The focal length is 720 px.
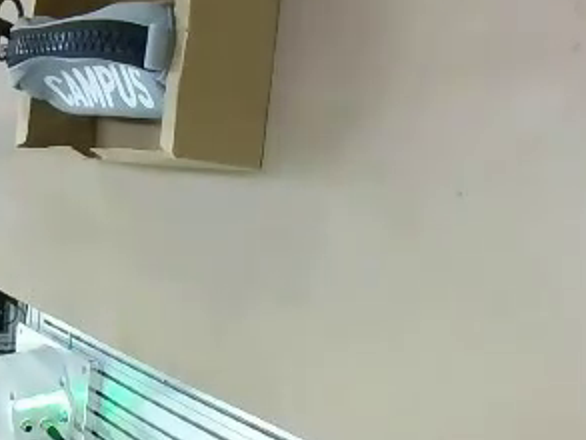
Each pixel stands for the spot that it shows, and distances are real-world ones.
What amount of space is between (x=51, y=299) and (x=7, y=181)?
0.19 meters

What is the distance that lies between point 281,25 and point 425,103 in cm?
14.4

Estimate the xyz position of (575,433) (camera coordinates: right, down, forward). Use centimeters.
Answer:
(15.1, 10.8, 35.0)

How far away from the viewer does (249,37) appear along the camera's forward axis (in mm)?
504

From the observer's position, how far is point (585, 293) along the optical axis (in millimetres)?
354

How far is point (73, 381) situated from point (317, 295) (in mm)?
596

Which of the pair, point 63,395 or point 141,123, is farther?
point 63,395

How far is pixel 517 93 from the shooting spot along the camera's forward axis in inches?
15.26

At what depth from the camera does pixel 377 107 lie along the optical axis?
0.46 meters

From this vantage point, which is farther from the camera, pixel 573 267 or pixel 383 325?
pixel 383 325

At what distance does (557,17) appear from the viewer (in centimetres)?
37.1

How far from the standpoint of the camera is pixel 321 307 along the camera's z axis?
1.576ft

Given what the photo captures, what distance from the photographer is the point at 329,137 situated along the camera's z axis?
1.587 ft

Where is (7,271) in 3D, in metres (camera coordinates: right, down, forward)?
(-0.346, 0.060, 0.828)

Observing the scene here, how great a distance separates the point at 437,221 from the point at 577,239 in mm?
89

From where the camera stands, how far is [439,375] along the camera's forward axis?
16.28 inches

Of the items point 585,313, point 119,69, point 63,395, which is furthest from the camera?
point 63,395

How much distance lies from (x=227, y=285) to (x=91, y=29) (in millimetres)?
215

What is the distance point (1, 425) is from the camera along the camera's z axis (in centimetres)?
90.4

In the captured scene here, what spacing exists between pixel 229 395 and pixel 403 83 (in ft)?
0.87

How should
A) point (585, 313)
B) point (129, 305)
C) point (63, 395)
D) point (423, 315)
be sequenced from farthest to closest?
point (63, 395) → point (129, 305) → point (423, 315) → point (585, 313)

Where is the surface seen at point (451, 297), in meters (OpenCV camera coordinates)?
(0.092, 0.044, 0.412)

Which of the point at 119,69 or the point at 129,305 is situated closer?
the point at 119,69
